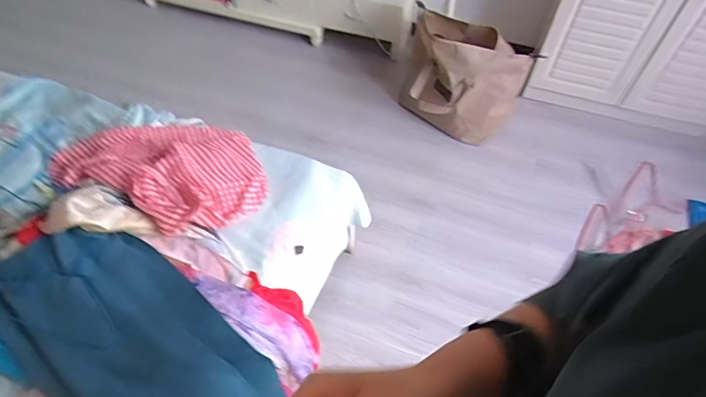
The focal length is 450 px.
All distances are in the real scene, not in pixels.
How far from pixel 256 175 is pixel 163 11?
154.5 centimetres

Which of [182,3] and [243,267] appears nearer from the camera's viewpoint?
[243,267]

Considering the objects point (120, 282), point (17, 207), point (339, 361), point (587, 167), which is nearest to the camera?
point (120, 282)

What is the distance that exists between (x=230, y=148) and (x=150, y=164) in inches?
8.14

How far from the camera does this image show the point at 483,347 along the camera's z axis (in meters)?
0.343

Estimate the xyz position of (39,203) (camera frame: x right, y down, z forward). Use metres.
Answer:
(-0.789, 0.014, 1.136)

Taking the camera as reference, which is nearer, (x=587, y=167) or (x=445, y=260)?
(x=445, y=260)

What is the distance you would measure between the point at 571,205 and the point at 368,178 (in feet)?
2.520

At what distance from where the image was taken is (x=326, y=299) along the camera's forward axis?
1451mm

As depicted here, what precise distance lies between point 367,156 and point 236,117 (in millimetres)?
662

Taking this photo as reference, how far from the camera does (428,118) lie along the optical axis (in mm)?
1850

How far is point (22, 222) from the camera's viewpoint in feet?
3.640

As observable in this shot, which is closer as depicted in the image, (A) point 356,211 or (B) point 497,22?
(A) point 356,211

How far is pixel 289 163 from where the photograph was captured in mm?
1260

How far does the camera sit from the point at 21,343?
923 millimetres

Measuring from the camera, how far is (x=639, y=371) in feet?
0.696

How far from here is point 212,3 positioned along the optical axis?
218.9 cm

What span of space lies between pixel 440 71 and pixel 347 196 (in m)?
0.690

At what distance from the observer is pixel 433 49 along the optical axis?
1.629 m

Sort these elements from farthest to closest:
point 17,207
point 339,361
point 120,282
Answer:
point 339,361, point 17,207, point 120,282

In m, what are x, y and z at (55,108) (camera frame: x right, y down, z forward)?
(-0.863, -0.260, 1.308)

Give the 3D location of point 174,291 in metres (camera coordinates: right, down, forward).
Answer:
(-0.389, 0.204, 0.983)

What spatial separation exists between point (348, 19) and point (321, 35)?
0.160 m
